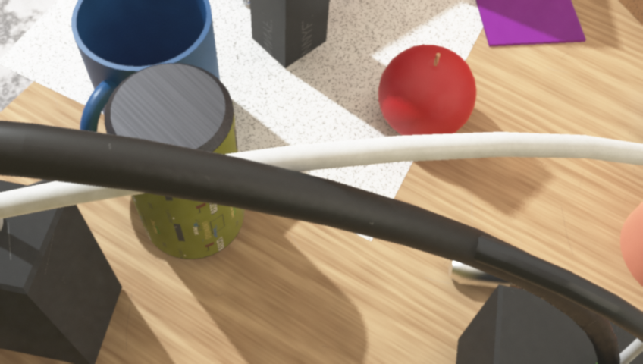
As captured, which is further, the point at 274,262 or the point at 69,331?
the point at 274,262

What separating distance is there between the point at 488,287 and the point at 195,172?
0.356m

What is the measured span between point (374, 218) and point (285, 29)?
36.6 cm

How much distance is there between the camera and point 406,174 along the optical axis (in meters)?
0.483

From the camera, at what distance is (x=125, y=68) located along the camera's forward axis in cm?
39.3

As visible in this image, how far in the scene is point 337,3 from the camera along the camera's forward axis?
0.559 metres

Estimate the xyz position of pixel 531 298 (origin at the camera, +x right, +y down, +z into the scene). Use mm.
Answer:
(103, 57, 339)

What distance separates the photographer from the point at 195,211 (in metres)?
0.385

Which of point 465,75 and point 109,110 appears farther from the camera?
point 465,75

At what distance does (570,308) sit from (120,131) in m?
0.231

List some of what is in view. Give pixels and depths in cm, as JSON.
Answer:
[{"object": "can", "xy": [185, 121], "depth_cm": 35.0}]

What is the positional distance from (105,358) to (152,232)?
7.9 centimetres

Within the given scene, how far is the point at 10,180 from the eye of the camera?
18.34 inches

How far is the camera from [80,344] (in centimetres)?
37.6

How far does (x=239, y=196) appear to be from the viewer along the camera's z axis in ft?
0.406

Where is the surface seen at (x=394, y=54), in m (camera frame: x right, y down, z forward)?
(0.057, -0.098, 0.536)

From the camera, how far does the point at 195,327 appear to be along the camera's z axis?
1.384ft

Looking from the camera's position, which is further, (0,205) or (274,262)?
(274,262)
